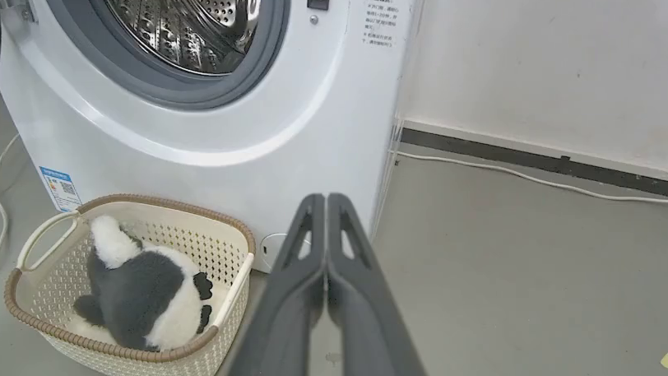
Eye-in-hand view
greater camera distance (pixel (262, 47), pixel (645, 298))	pixel (645, 298)
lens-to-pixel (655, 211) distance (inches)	37.0
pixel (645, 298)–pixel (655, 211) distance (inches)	11.5
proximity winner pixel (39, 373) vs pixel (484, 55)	pixel (39, 373)
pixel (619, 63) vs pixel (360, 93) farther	pixel (619, 63)
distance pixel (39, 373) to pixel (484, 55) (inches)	39.4
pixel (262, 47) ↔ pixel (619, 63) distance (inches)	30.6
